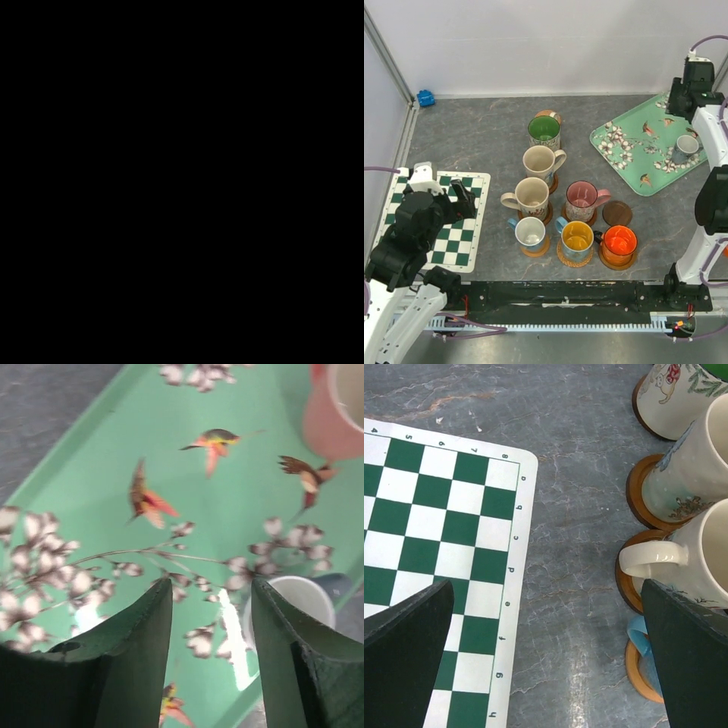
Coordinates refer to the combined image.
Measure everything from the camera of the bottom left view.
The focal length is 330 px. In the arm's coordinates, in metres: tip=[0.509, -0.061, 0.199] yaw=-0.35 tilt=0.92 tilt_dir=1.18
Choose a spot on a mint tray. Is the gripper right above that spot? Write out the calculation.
Mint tray: pixel (61, 470)
Going straight down, the gripper lands at: (206, 569)
Gap right in the picture ≈ -0.142 m
Gap up in the picture ≈ 0.098 m
Picture right, in the arm's axes = (cos(yaw), sin(yaw)) = (cos(-0.35), sin(-0.35)) = (0.939, -0.343)
Picture up, in the arm's axes = (-sin(yaw), cos(yaw)) = (0.343, 0.939)
Move = gap right × picture right + gap up × picture up = -0.142 × (0.939, -0.343) + 0.098 × (0.343, 0.939) = (-0.100, 0.141) m
Goal = tip + move = (0.509, -0.061) + (-0.100, 0.141) = (0.409, 0.080) m
Length of the move = √((-0.100)² + 0.141²) = 0.173 m
Lined up (within 0.02 m)? 0.173 ≥ 0.02, so no
